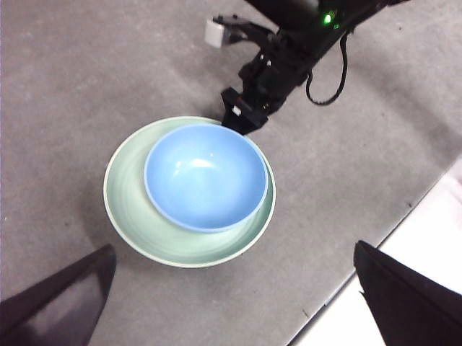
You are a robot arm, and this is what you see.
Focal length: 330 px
**Question:** How far in front of the end effector tip, along its axis, is the green plate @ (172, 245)?
**Answer:** Looks like 18.3 cm.

**Question:** The blue bowl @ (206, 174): how far in front of the fingers, along the direction the hand points?
**Answer:** 27.5 cm or so.

**Question:** side-to-side offset of the blue bowl from fingertips
**Answer:** About 3.9 cm to the left, I think.

**Question:** To get my fingers lined up with the green plate, which way and how far do I move sideways?
**Answer:** Roughly 6.7 cm to the left for the green plate.

